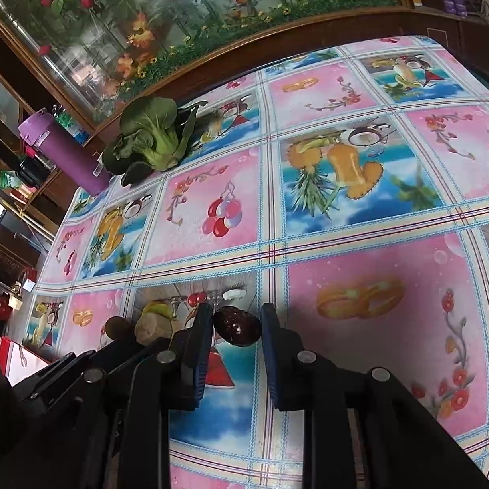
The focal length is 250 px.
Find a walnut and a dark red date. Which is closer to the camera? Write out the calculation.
Walnut: at (151, 330), depth ≈ 17.4 cm
Dark red date: at (237, 328), depth ≈ 11.4 cm
Depths: 11.4 < 17.4
Closer to the camera: dark red date
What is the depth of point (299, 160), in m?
0.211
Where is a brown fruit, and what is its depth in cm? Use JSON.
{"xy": [117, 328], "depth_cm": 18.8}
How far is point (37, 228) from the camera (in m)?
1.590
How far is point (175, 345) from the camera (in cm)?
8.7
